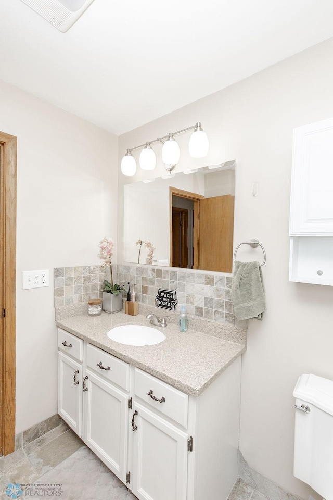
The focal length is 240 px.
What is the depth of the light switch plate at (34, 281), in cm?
161.7
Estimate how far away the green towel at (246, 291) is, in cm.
127.6
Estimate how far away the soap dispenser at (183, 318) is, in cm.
155.6
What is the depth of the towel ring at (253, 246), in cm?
132.9
